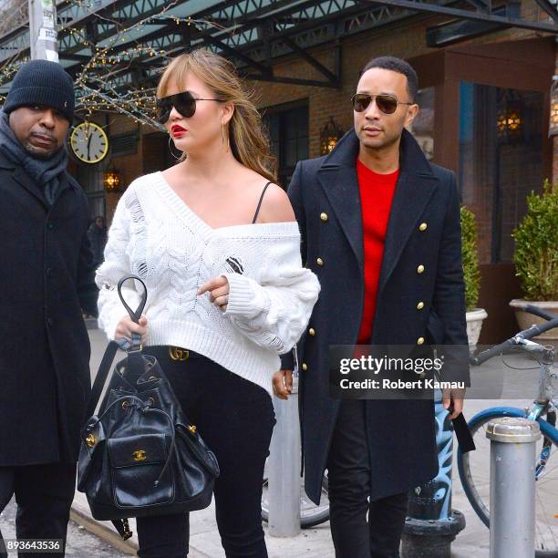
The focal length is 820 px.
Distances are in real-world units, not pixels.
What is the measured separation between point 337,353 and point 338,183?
2.02ft

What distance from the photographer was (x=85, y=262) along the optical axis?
3.05m

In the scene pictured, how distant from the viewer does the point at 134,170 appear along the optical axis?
17.9 metres

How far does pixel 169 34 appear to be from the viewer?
12.5 metres

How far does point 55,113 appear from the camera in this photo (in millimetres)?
2824

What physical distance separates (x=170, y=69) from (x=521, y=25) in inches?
301

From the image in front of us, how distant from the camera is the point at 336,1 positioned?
11.4 m

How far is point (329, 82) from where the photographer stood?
12508 millimetres

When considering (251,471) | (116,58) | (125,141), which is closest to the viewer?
(251,471)

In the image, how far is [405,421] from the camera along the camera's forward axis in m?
3.05

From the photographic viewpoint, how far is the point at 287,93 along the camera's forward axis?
13.9m

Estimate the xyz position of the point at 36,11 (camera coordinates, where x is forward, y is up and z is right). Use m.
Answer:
(6.69, 2.17, -1.97)

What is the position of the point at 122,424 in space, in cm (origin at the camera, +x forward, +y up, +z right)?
(220, -39, -42)

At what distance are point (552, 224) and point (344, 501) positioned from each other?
7039 mm

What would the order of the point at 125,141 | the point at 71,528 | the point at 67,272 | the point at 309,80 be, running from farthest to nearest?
1. the point at 125,141
2. the point at 309,80
3. the point at 71,528
4. the point at 67,272

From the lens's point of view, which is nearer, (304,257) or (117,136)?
(304,257)

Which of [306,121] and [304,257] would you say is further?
[306,121]

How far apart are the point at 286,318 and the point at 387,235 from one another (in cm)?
69

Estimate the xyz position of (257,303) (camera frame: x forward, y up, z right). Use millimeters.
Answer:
(2289, -67, -60)

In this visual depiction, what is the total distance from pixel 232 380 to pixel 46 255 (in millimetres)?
853

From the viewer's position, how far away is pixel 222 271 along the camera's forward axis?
2369 mm

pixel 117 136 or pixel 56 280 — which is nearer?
pixel 56 280

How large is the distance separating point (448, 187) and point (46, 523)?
1.89 metres
